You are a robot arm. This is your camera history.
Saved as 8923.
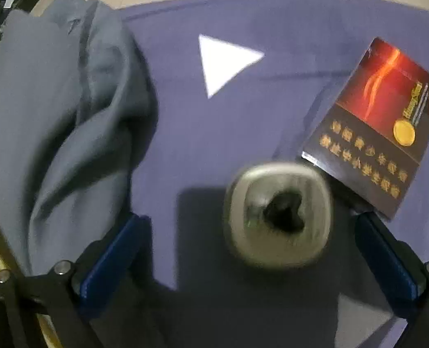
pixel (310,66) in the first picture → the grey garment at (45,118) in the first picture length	14.0 cm
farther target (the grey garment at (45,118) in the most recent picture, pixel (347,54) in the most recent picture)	pixel (347,54) in the most recent picture
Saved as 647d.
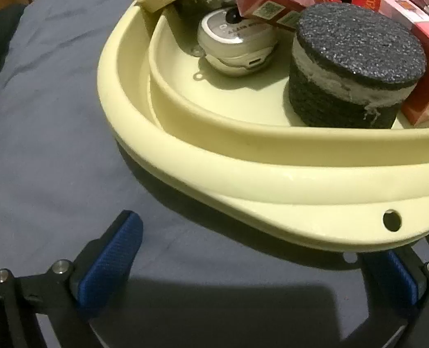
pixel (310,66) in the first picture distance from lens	12.4 cm
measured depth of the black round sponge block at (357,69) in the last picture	7.2 cm
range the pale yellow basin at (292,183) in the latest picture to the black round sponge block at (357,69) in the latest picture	4.8 cm
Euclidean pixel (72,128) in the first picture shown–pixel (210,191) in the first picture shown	7.1 cm
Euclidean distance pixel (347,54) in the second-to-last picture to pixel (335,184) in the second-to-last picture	8.5 cm
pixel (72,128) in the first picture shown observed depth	10.0 cm
